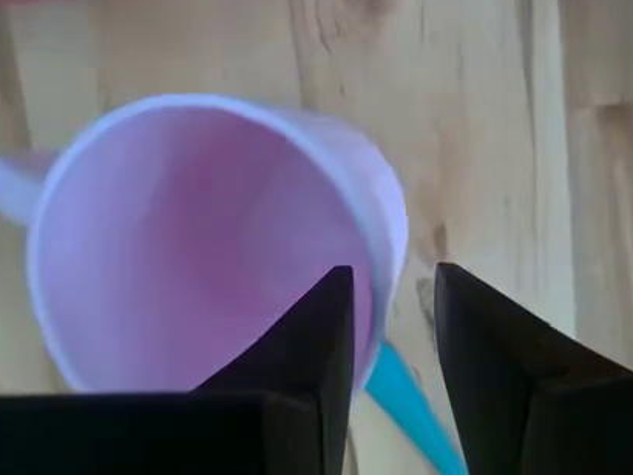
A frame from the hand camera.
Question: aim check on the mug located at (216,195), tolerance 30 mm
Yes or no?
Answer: no

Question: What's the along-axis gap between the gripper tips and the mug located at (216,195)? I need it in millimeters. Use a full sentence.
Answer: Ignoring sideways offset, the mug located at (216,195) is ahead of the fingertips along the gripper's axis by 62 mm.

